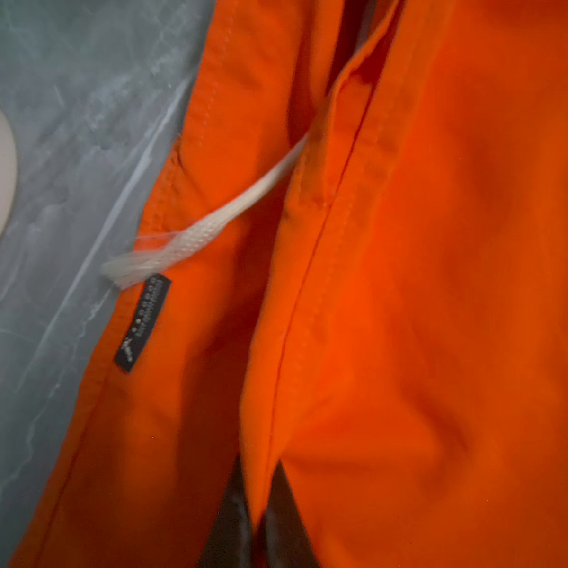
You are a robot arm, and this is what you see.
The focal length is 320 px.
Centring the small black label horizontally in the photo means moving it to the right.
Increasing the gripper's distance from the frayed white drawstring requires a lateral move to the right.
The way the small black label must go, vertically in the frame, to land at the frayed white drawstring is up.
